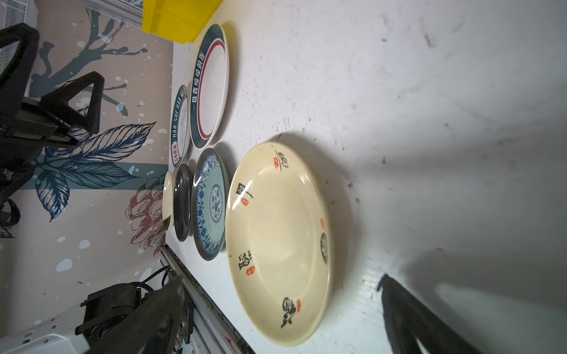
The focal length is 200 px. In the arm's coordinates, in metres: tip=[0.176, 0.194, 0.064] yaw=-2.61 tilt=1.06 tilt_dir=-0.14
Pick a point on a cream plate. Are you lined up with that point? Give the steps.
Cream plate: at (276, 239)
Where the gripper would land if it went straight down: (331, 270)
Offset right in the picture ~ -0.072 m
Offset up in the picture ~ 0.004 m
Picture right, in the arm's axes = (cos(yaw), sin(yaw)) = (cos(-2.61), sin(-2.61)) = (-0.862, -0.507)
Picture up, in the arm's axes = (-sin(yaw), cos(yaw)) = (0.507, -0.862)
Move = offset right * picture right + offset up * picture up = -0.072 * (-0.862, -0.507) + 0.004 * (0.507, -0.862) = (0.064, 0.033) m
Target = tip + move = (0.176, 0.194) + (0.064, 0.033) = (0.240, 0.227) m
Length of the move = sqrt(0.064**2 + 0.033**2) = 0.072 m
Lined up (within 0.02 m)? 0.072 >= 0.02, so no
